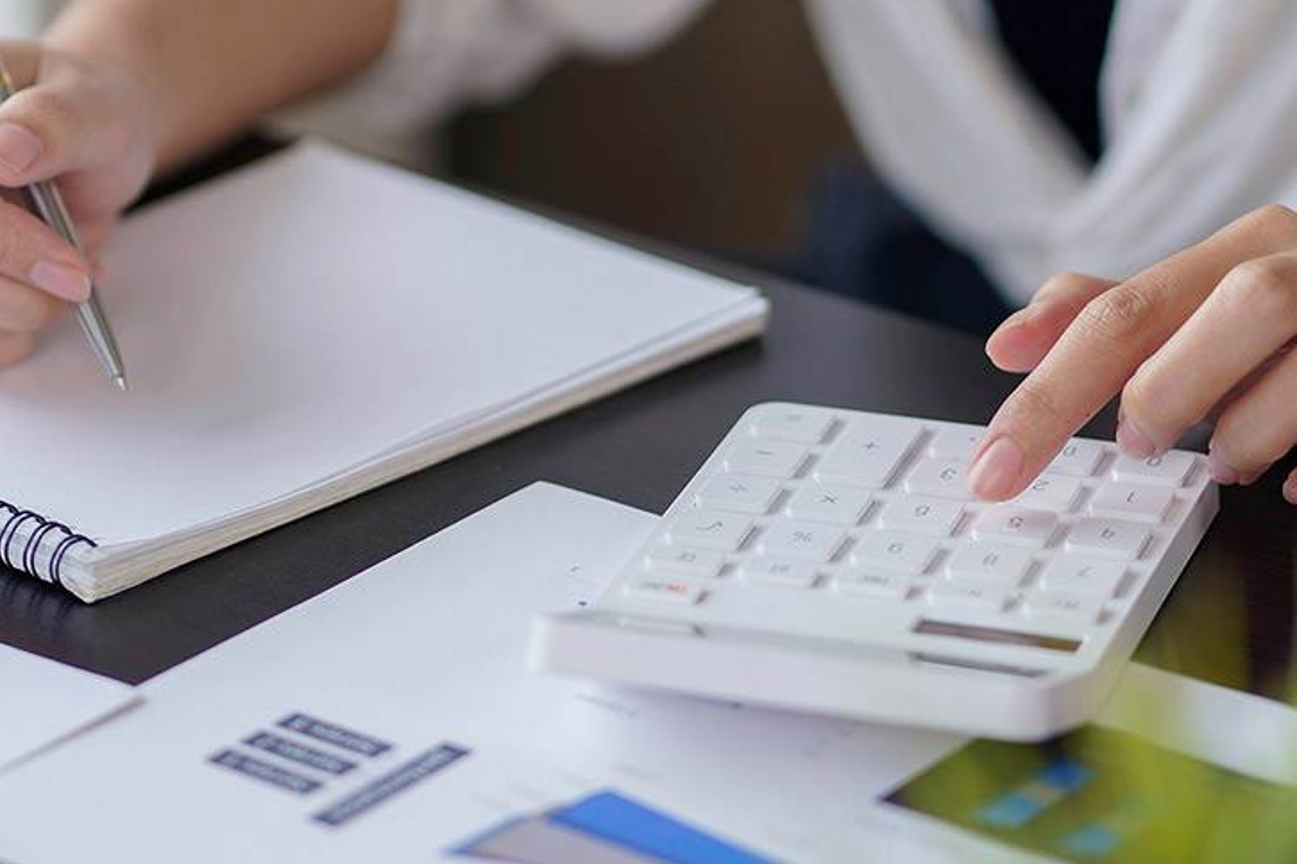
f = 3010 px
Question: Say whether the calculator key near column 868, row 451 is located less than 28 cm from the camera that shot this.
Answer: No

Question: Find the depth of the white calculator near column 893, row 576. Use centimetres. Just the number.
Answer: 60.7

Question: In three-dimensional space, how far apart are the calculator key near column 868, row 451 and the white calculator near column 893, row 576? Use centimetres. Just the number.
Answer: 6.1

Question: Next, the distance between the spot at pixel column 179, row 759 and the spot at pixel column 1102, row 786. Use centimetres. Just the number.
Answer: 17.8

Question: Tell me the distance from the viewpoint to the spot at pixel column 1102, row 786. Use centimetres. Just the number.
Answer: 57.5

